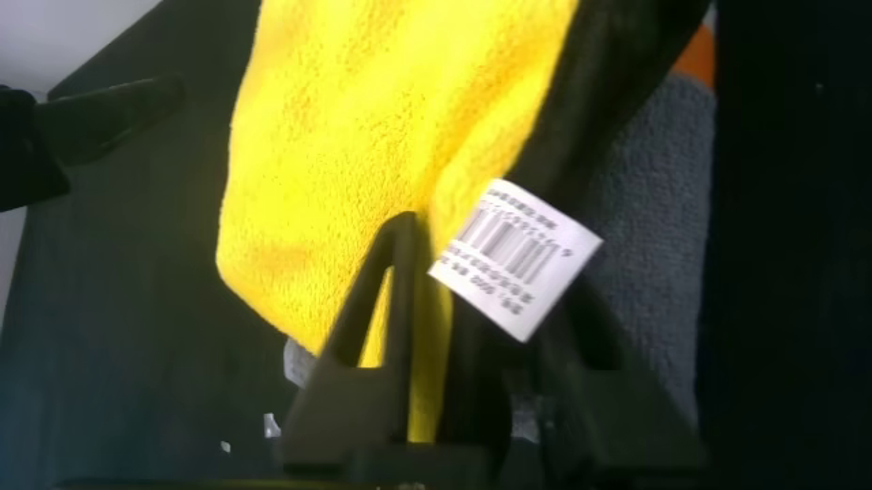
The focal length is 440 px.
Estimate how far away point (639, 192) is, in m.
0.119
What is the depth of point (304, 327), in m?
0.138
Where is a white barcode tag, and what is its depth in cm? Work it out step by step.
Location: (518, 256)
Edge pixels: (468, 222), (563, 293)
Span in the image = sqrt((563 - 468)**2 + (293 - 222)**2) = 119 px
Physical span ~ 2.2 cm
Distance = focal length * physical span / span in the image = 440 * 2.2 / 119 = 8.1 cm
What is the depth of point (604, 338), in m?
0.083
